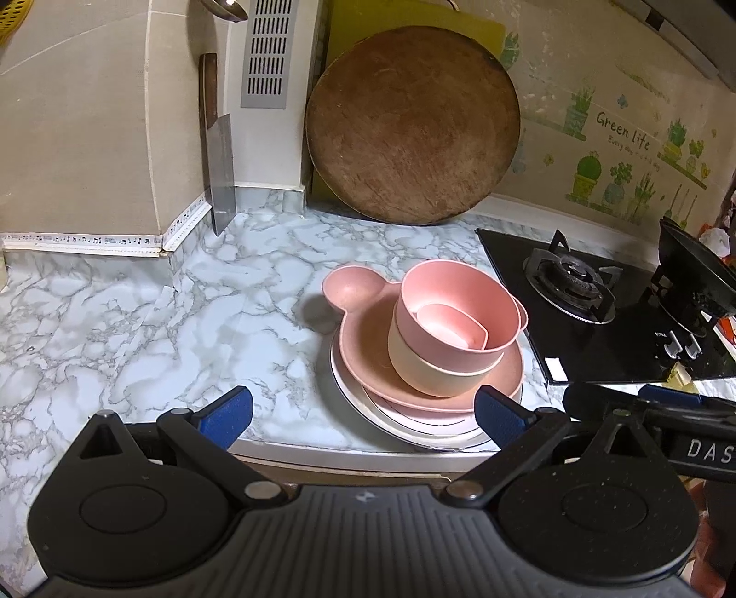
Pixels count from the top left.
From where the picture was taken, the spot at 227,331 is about 37.7 cm away.
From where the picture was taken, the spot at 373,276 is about 39.0 cm away.
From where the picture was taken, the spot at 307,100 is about 49.7 cm away.
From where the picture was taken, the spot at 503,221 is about 76.1 cm away.
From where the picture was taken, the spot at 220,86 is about 43.7 cm away.
